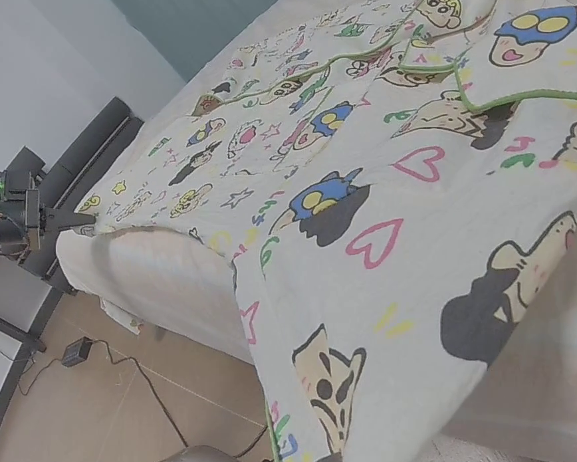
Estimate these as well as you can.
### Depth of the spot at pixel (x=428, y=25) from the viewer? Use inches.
9.9 inches

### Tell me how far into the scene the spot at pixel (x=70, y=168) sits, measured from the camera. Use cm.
199.3 centimetres

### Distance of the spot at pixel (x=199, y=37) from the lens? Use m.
2.116 metres

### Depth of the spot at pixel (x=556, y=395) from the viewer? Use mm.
102 millimetres

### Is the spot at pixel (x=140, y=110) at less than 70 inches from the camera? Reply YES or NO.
NO

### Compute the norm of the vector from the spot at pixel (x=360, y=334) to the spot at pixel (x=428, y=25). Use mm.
272 millimetres

